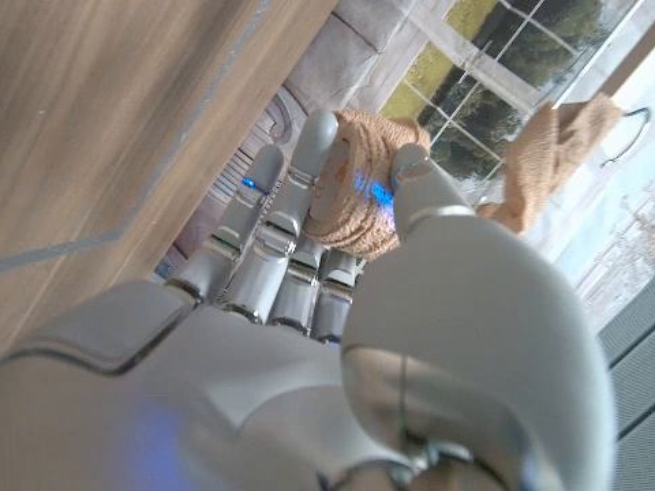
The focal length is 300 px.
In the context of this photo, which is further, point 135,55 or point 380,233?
point 135,55

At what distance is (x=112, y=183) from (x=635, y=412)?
177.1cm

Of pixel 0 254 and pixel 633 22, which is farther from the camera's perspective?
pixel 633 22

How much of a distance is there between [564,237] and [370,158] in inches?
28.12

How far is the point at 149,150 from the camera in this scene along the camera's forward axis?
343 mm

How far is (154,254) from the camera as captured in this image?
1.977 feet

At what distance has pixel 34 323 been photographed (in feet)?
1.175

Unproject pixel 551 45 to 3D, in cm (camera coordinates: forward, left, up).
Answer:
(59.6, -40.3, 33.4)

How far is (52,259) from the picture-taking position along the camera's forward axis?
307 millimetres

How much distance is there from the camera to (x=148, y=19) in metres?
0.228

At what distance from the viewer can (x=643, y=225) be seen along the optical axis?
0.695 m

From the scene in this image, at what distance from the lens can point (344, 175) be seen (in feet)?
0.406

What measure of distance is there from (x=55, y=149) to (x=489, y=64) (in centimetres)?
70.3

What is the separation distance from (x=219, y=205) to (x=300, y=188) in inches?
23.75

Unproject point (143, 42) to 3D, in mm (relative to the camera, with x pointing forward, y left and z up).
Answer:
(239, 149, 151)

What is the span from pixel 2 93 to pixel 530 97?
0.746m

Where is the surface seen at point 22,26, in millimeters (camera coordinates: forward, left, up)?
(156, 166, 110)

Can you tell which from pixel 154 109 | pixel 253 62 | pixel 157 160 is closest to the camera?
pixel 154 109

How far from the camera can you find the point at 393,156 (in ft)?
0.406

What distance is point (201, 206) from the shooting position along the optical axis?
0.665 meters

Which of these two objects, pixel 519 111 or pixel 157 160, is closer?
pixel 157 160

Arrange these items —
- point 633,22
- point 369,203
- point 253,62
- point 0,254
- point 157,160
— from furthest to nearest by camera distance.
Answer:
1. point 633,22
2. point 253,62
3. point 157,160
4. point 0,254
5. point 369,203

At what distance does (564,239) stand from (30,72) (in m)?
0.830
